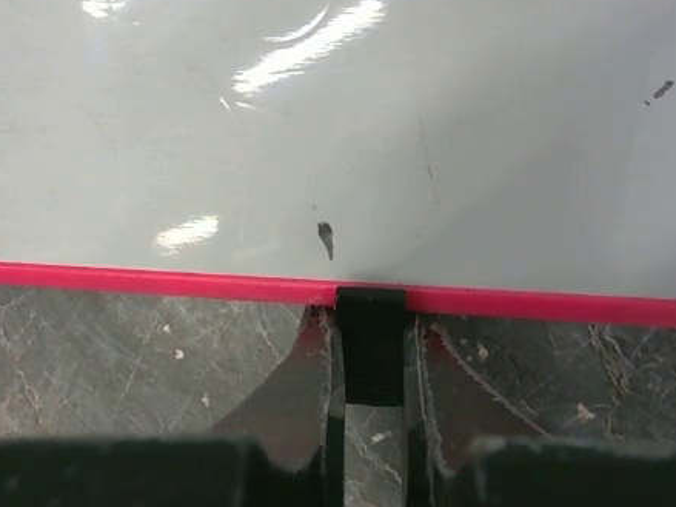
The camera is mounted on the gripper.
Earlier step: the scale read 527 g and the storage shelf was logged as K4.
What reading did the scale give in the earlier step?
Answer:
527 g
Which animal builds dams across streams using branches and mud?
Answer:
The beaver builds dams from branches and mud.
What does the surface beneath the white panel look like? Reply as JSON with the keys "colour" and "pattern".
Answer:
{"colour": "grey", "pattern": "pale veins or cracks"}
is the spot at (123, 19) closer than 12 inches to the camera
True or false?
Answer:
True.
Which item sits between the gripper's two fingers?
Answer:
A black clip-like piece
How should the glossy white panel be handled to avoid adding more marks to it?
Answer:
Hold it gently by its edges and avoid dragging anything hard across its shiny face.
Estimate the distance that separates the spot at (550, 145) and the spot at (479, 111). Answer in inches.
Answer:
Roughly 0.6 inches.
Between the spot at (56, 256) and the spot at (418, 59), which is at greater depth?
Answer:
The spot at (56, 256).
